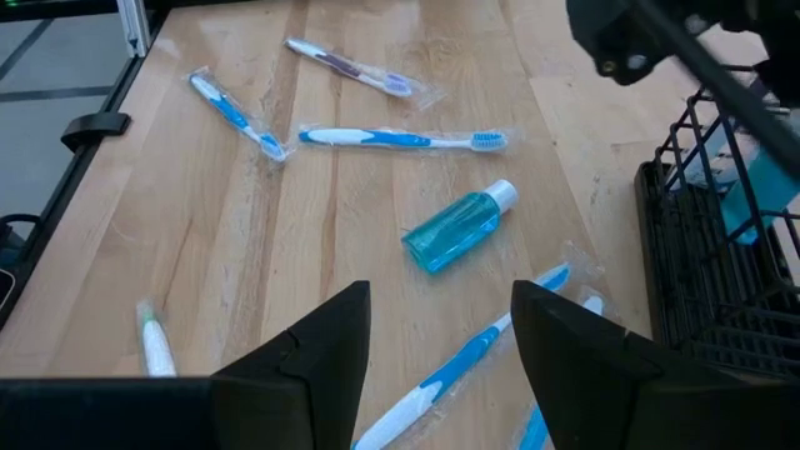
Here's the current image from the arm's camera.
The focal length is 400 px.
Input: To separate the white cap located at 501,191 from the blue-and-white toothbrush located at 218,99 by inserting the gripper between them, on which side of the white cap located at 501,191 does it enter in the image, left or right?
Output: left
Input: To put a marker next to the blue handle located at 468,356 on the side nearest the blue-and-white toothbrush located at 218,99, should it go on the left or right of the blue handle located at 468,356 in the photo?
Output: left
